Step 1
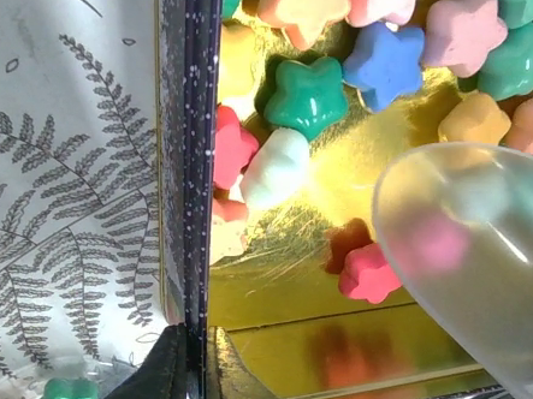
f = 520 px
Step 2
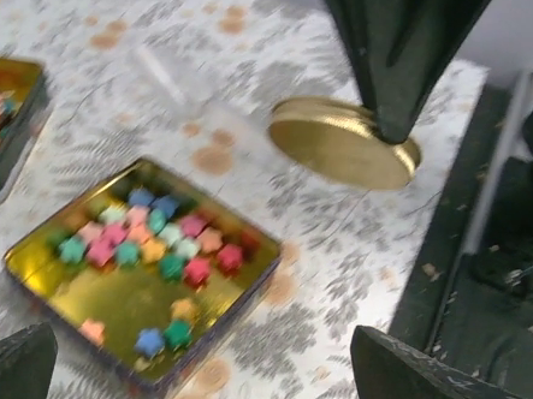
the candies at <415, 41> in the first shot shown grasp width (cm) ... 2.2
